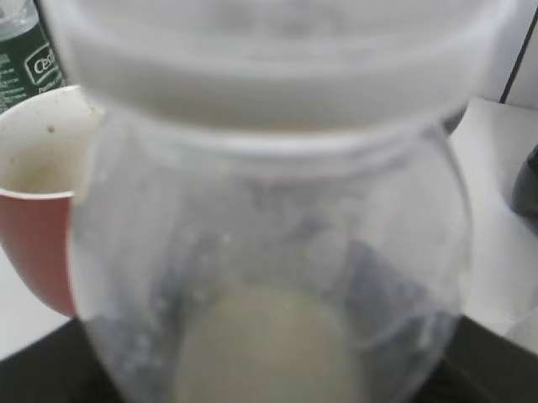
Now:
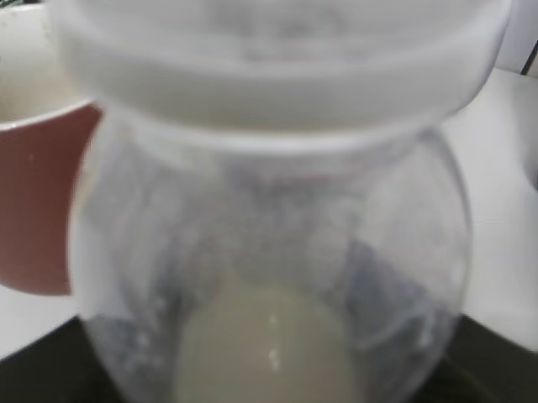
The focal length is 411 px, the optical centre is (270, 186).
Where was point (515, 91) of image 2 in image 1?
[494, 119]
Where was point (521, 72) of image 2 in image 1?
[499, 100]
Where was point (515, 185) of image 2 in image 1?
[494, 207]
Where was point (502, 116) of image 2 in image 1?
[482, 143]
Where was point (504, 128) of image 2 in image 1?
[484, 155]
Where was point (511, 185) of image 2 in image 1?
[490, 206]
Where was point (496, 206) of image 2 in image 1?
[477, 227]
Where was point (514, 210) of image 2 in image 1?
[492, 229]
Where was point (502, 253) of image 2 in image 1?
[482, 268]
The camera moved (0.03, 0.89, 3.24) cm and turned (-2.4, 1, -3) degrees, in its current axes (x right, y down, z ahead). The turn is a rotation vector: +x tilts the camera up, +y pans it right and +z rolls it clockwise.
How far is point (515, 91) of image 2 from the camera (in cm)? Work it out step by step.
Same point in image 1: (494, 119)
Lens distortion: small
Corrected for the turn = (494, 119) rotated by (2.4, -1, 3) degrees = (490, 114)
Disparity in x = 490 - 515 = -25 px
Pixels from centre = 490 - 270 = 220 px
Depth = (focal length · move right - pixels from centre · move ahead) / disparity = (411 · 0.03 - 220 · 3.24) / (-25) = (12.33 - 712.8) / (-25) = -700.47 / (-25) = 28.0 cm
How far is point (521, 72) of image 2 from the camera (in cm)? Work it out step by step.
Same point in image 1: (499, 100)
Lens distortion: small
Corrected for the turn = (499, 100) rotated by (2.4, -1, 3) degrees = (496, 95)
Disparity in x = 496 - 521 = -25 px
Pixels from centre = 496 - 270 = 226 px
Depth = (focal length · move right - pixels from centre · move ahead) / disparity = (411 · 0.03 - 226 · 3.24) / (-25) = (12.33 - 732.24) / (-25) = -719.91 / (-25) = 28.8 cm
